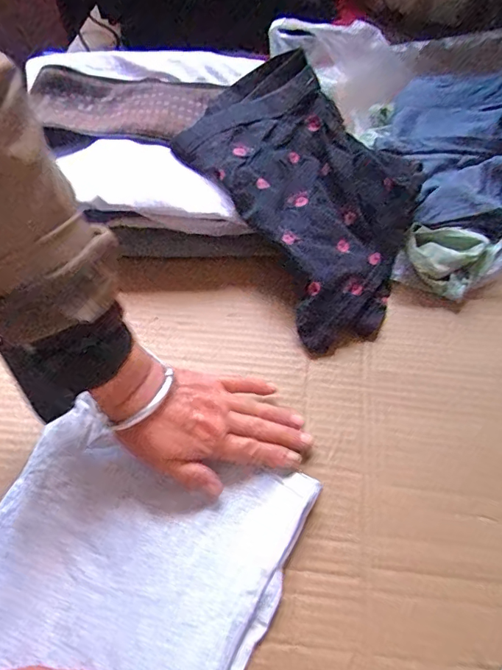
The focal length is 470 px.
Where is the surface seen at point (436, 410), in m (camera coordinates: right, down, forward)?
(0.161, 0.065, 0.409)

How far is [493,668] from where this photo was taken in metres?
0.317

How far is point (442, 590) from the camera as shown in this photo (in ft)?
1.128

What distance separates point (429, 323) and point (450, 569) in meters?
0.217

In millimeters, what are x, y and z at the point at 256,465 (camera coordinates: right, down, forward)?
(4, 102, 370)

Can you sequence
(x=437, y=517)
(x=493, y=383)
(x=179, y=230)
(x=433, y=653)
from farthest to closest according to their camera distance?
1. (x=179, y=230)
2. (x=493, y=383)
3. (x=437, y=517)
4. (x=433, y=653)

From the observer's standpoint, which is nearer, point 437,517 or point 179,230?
point 437,517

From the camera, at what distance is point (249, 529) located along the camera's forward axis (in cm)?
35.0

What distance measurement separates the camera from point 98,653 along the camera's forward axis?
12.39 inches

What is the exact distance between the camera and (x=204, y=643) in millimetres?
313

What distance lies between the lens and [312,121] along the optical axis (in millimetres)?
510

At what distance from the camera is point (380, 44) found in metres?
0.563

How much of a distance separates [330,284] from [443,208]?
17.2 centimetres

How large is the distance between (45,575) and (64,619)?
0.032 metres

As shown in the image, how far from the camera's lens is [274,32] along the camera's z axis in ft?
1.747

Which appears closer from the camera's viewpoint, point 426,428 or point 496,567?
point 496,567

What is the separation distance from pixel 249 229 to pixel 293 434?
0.642ft

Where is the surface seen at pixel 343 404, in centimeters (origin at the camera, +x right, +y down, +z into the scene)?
(8.1, 6.1, 41.2)

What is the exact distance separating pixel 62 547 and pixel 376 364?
0.975 ft

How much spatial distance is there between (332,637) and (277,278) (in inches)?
11.46

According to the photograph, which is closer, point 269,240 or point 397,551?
point 397,551

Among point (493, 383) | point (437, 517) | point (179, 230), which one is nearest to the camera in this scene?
point (437, 517)

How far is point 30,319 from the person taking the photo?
0.289 m
